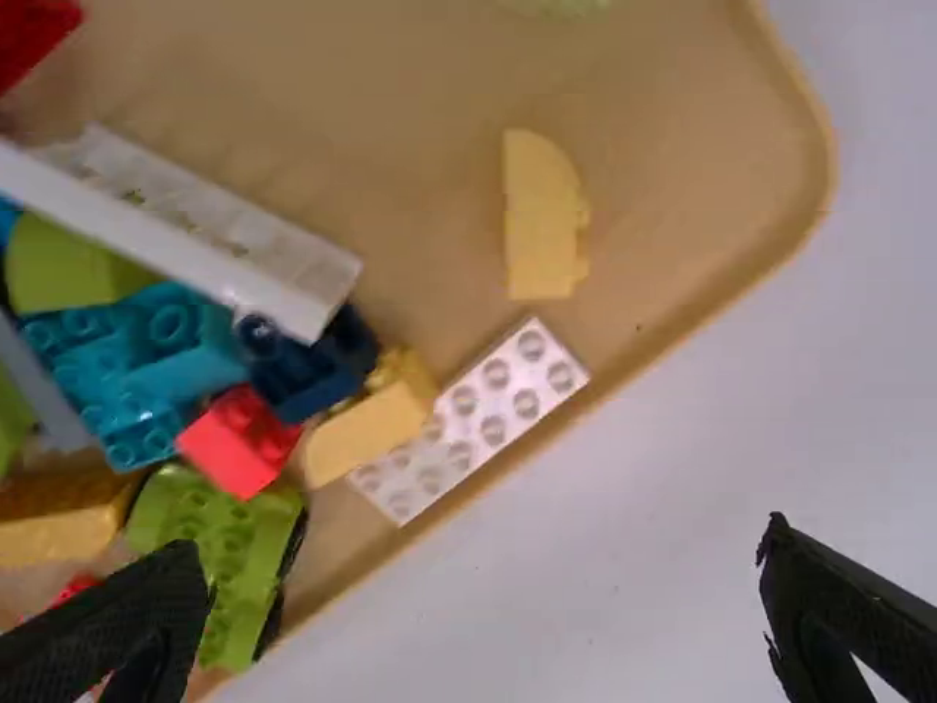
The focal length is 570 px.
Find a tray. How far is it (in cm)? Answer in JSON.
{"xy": [696, 163], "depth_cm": 18.8}
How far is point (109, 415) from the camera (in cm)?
19.9
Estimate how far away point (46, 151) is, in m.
0.168
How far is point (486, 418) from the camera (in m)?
0.214
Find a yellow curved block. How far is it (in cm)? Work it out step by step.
Pixel: (542, 221)
Endpoints: (544, 137), (549, 299)
Size in the image = √((549 − 544)² + (299 − 137)²) = 162 px
True size ≈ 4.7 cm
Distance = focal length × true size ÷ size in the image = 570 × 4.7 ÷ 162 = 16.5 cm
